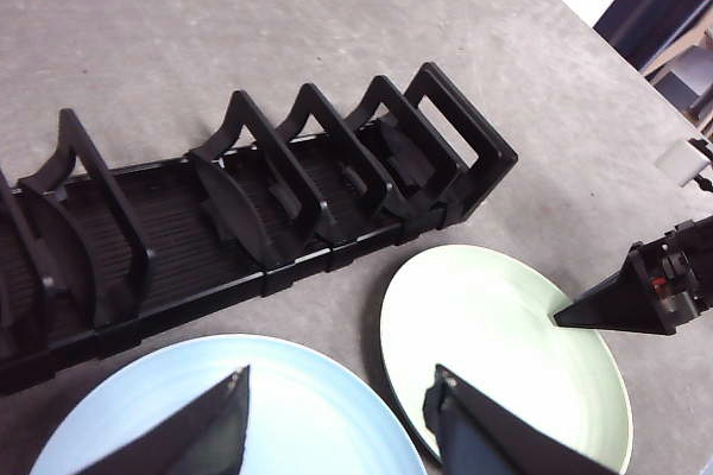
Q1. Is the gripper to the right or left of the long black plate rack at (75, 267) in the image?
A1. right

Q2. Answer right or left: which side of the pale green plate at (466, 309) is the gripper on in the image?
A2. left

